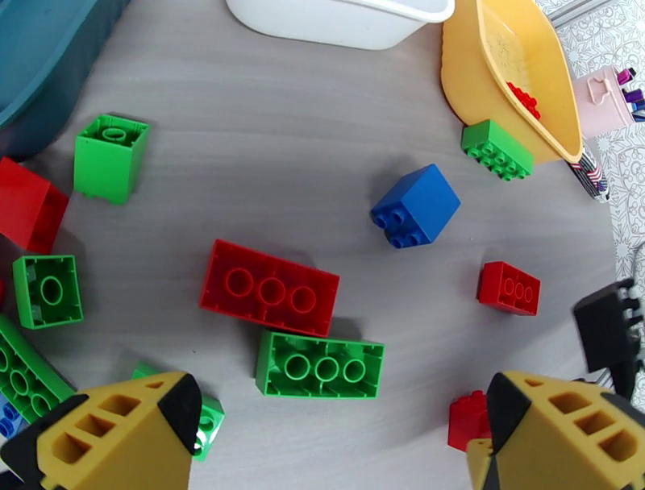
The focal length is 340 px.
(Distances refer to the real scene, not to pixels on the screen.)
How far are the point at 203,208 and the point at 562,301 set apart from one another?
390 millimetres

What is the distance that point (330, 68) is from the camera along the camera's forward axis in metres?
0.215

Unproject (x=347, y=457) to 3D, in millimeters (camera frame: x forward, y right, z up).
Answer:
(180, 10, -138)

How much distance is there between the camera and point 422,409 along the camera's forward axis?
0.694 feet

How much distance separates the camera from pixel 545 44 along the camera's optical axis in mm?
302

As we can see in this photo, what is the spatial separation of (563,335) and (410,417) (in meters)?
0.261

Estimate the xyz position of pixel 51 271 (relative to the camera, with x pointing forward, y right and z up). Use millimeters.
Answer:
(112, -129, -15)

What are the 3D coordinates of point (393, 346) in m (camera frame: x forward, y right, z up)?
(0.207, 0.039, -0.068)

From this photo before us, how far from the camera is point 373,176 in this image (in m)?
0.217

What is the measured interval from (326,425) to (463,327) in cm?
12.6

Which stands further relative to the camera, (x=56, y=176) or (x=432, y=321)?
(x=432, y=321)

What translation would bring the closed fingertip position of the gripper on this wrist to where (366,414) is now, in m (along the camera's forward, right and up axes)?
(0.101, 0.019, -0.061)

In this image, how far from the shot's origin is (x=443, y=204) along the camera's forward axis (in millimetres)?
199

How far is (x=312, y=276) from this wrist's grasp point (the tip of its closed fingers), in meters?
0.081

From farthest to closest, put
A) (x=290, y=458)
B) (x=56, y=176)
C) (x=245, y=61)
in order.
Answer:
(x=245, y=61), (x=290, y=458), (x=56, y=176)

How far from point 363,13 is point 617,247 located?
63.9 cm

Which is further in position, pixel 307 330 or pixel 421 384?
pixel 421 384

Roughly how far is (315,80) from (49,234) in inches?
7.30

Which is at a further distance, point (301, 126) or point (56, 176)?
point (301, 126)

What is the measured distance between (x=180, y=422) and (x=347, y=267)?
5.35 inches

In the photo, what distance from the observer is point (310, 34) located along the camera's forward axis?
0.184 m

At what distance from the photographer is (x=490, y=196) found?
0.277 m

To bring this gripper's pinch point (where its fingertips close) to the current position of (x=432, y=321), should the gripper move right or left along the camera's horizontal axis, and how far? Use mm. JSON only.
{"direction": "right", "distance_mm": 68}

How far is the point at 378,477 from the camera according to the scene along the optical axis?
18.8 centimetres

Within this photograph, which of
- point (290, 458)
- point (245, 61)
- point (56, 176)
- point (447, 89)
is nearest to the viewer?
point (56, 176)

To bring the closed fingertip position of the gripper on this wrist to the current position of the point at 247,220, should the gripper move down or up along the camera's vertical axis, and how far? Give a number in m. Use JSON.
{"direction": "up", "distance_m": 0.058}

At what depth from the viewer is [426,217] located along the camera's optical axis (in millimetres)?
191
